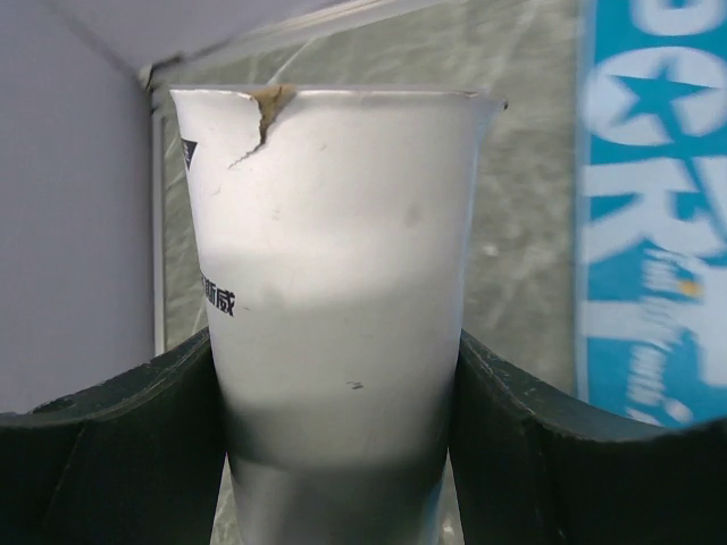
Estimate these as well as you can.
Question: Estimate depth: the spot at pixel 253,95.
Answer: The z-distance from the camera to the spot at pixel 253,95 is 3.2in.

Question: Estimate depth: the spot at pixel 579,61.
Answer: The z-distance from the camera to the spot at pixel 579,61 is 15.9in.

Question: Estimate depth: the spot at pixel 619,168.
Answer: The z-distance from the camera to the spot at pixel 619,168 is 14.1in.

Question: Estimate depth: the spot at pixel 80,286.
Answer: The z-distance from the camera to the spot at pixel 80,286 is 15.7in.

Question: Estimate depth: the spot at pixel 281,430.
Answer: The z-distance from the camera to the spot at pixel 281,430 is 3.7in.

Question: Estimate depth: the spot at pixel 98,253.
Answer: The z-distance from the camera to the spot at pixel 98,253 is 16.9in.

